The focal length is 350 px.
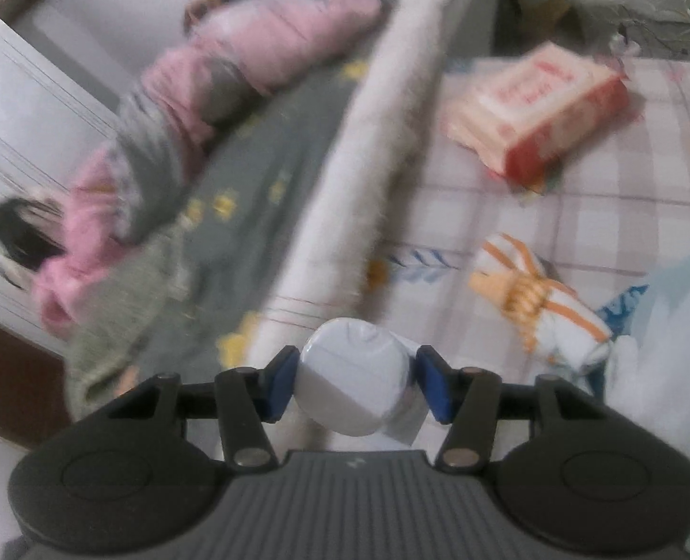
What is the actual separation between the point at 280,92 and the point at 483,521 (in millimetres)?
908

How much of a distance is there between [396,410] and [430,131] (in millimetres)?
380

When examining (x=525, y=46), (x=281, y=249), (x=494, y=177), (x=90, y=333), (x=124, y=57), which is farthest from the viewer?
(x=124, y=57)

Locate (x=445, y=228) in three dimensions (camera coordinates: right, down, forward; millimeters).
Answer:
(100, -51, 339)

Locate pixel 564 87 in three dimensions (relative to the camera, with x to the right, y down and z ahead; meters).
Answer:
(0.215, -0.190, 0.262)

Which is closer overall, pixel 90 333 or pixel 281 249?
pixel 281 249

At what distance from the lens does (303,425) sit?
28.9 centimetres

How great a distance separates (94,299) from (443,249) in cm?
72.6

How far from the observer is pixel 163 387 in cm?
8.0

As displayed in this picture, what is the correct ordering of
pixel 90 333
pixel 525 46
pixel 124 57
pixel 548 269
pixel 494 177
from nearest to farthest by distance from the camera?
pixel 548 269 → pixel 494 177 → pixel 90 333 → pixel 525 46 → pixel 124 57

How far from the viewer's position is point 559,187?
0.283 m

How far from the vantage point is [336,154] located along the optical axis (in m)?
0.415

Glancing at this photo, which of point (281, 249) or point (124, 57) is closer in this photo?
point (281, 249)

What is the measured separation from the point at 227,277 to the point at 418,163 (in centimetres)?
28.6

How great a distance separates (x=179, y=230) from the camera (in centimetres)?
71.9

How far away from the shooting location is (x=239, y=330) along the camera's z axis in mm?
357

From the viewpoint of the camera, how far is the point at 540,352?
0.207 meters

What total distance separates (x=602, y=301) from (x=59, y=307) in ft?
4.169

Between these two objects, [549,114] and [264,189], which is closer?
[549,114]

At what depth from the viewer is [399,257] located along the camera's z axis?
0.352 metres

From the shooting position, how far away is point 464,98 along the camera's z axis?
33.8 cm

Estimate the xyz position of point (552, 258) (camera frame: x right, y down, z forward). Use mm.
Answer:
(175, -18, 263)

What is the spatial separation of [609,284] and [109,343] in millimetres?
752
